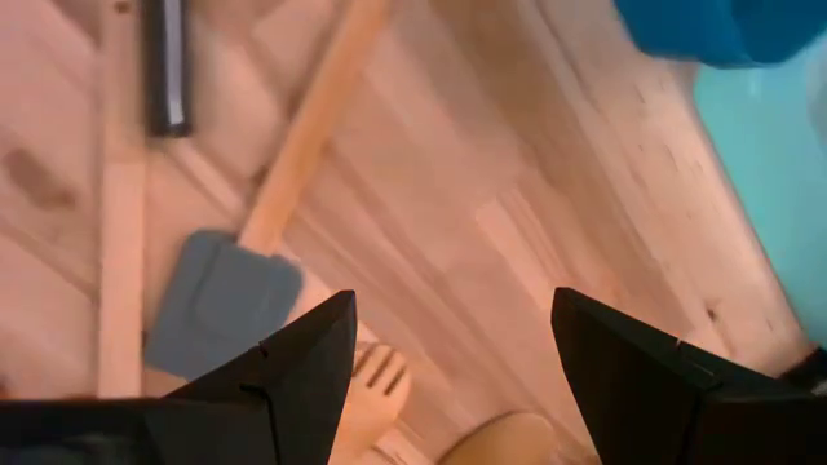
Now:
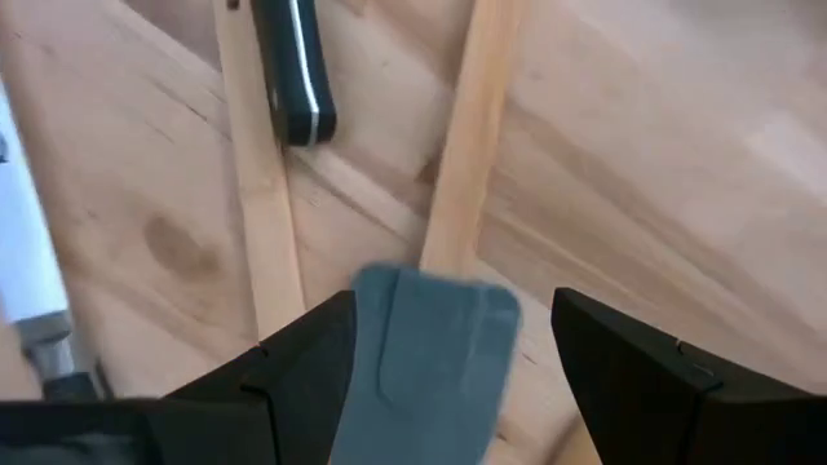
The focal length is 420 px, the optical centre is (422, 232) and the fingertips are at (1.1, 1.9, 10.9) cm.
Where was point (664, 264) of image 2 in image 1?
[405, 273]
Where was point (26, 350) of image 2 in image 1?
out of view
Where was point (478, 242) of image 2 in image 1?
[284, 232]
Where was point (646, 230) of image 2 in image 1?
[399, 250]
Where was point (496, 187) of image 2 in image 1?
[305, 199]
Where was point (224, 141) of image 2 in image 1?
[95, 107]
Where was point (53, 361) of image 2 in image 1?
out of view
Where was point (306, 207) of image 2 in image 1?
[159, 177]
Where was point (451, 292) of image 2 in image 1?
[259, 263]
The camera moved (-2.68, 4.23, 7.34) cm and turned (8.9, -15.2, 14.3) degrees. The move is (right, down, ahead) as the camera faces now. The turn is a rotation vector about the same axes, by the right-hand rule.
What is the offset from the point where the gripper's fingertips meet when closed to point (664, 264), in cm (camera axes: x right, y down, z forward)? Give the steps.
In image 1: (405, 273)
Lens distortion: small
Corrected for the turn = (405, 273) rotated by (-8.9, 15.2, -14.3) degrees = (538, 331)
Parallax in x = 538 - 664 = -126 px
Pixels from centre = 538 - 422 = 116 px
Depth = (focal length * move right - pixels from centre * move ahead) / parallax = (420 * (-2.68) - 116 * 7.34) / (-126) = (-1125.6 - 851.44) / (-126) = -1977.04 / (-126) = 15.7 cm
Right of the camera ~ 9.2 cm
Down from the camera ~ 1.2 cm
From the fingertips = (right, down, depth) - fingertips = (9.2, 1.2, 15.7) - (1.1, 1.9, 10.9) = (8.1, -0.7, 4.8) cm
If I closed now, would that point be between the fingertips? no
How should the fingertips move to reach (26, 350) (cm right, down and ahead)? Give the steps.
In image 1: out of view, so can't triangulate
Depth by eye ~ 15.4 cm
Right of the camera ~ -14.7 cm
Down from the camera ~ 4.4 cm
From the fingertips = (right, down, depth) - fingertips = (-14.7, 4.4, 15.4) - (1.1, 1.9, 10.9) = (-15.8, 2.5, 4.5) cm
If I closed now, would that point be between the fingertips? no
